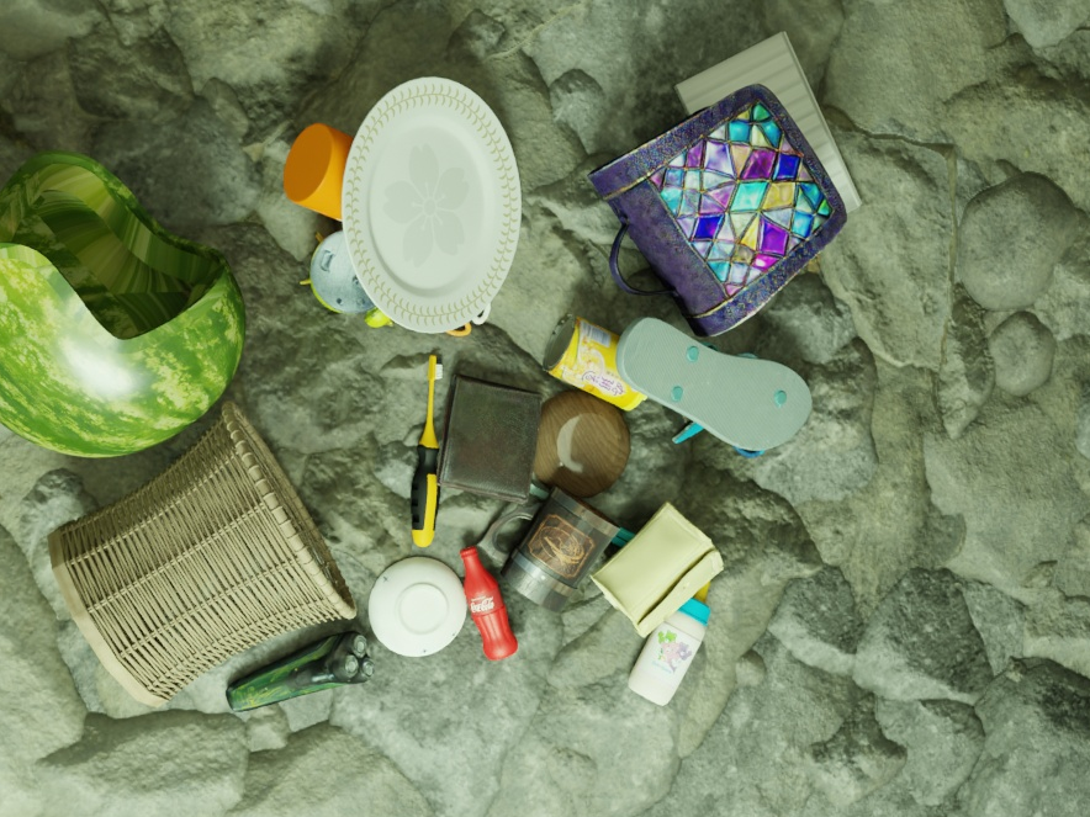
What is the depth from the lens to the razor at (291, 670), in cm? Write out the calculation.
Edges: (227, 688), (369, 653)
Actual span across the view ≈ 14.5 cm
Span in pixels = √((369 - 227)² + (688 - 653)²) = 146 px
Focal length ≈ 1130 px
Depth = focal length · actual span / span in pixels = 1130 · 14.5 / 146 = 112.2 cm
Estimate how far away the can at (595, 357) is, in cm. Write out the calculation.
Edges: (545, 348), (645, 396)
Actual span across the view ≈ 11.5 cm
Span in pixels = √((645 - 545)² + (396 - 348)²) = 111 px
Depth = focal length · actual span / span in pixels = 1130 · 11.5 / 111 = 117.1 cm
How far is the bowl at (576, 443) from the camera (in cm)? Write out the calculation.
Edges: (580, 390), (581, 499)
Actual span across the view ≈ 11.5 cm
Span in pixels = √((581 - 580)² + (499 - 390)²) = 109 px
Depth = focal length · actual span / span in pixels = 1130 · 11.5 / 109 = 119.2 cm
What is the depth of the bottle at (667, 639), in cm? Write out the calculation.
Edges: (708, 583), (647, 700)
Actual span across the view ≈ 14.2 cm
Span in pixels = √((708 - 647)² + (700 - 583)²) = 132 px
Depth = focal length · actual span / span in pixels = 1130 · 14.2 / 132 = 121.6 cm
